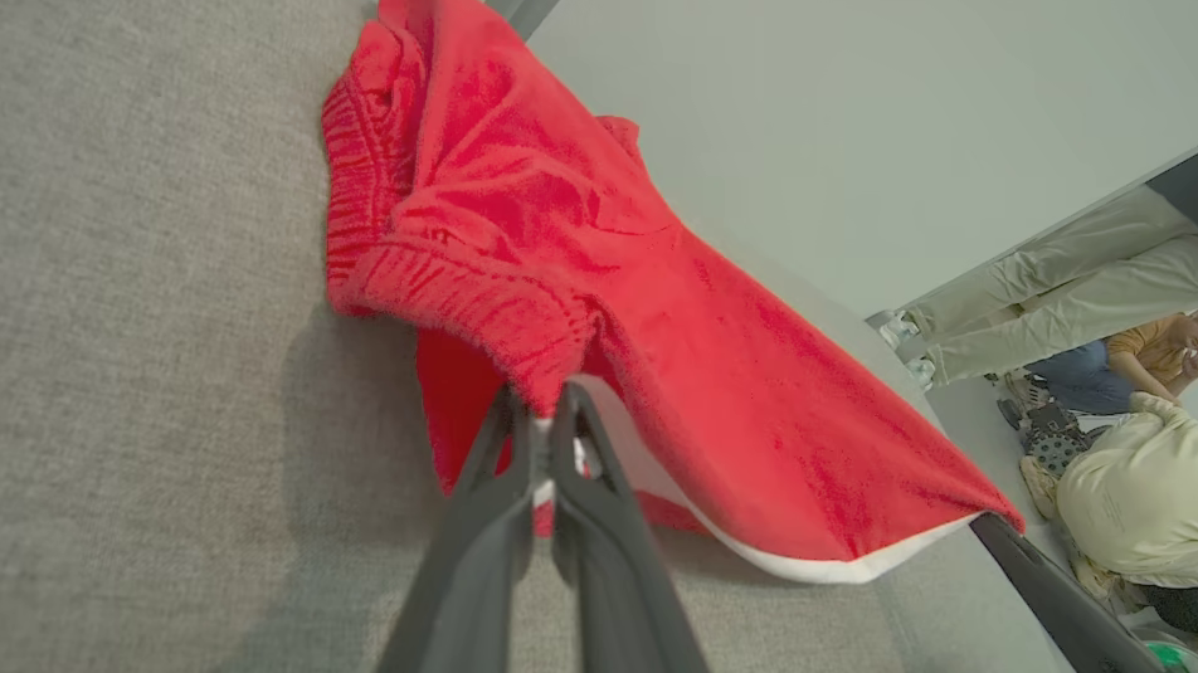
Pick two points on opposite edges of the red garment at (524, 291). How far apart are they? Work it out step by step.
True size ≈ 23.6 cm
Endpoints: (330, 96), (811, 579)
Size in pixels = sqrt((811 - 330)^2 + (579 - 96)^2) = 682 px
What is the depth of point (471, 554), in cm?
7.0
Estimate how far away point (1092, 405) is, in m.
2.232
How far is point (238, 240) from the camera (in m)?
0.153
